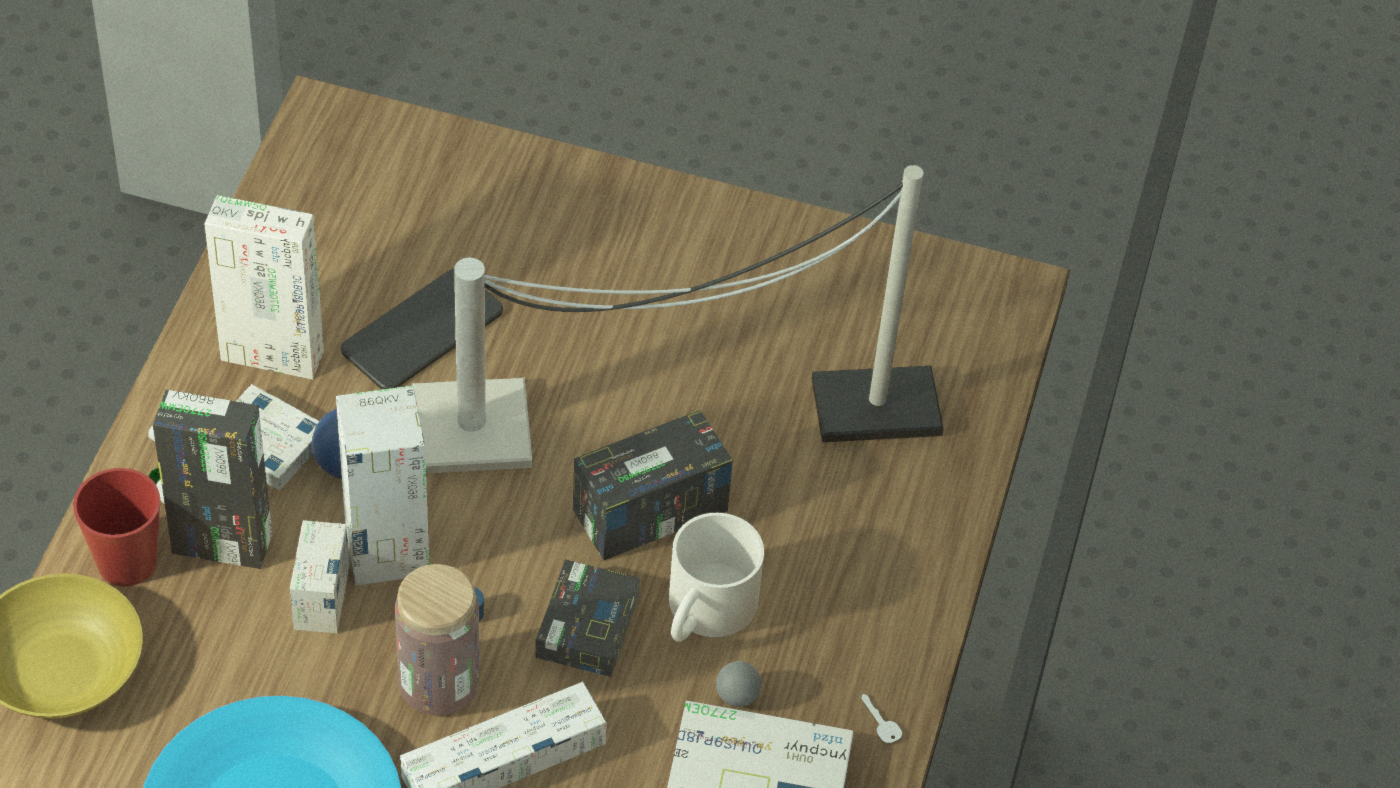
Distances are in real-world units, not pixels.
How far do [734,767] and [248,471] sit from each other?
0.491 meters

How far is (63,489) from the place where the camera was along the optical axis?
3.723m

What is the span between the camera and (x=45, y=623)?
265.4 centimetres

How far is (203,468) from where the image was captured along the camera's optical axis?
8.539 ft

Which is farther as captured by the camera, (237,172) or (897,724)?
(237,172)

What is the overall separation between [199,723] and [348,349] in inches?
17.35

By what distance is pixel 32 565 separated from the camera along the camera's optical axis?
3.651 meters

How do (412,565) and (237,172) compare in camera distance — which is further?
(237,172)

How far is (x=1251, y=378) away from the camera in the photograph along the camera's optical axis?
393.0cm

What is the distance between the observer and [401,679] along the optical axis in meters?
2.608

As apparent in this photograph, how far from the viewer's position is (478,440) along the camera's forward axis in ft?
9.169

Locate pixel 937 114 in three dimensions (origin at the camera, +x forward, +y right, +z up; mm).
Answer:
(4195, 332, 390)

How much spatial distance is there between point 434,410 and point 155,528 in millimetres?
303

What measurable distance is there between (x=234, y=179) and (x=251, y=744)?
1.484 metres

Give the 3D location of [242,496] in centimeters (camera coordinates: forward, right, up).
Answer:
(262.6, -40.0, -9.0)

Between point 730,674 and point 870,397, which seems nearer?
point 730,674

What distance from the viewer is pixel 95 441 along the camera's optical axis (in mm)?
3772
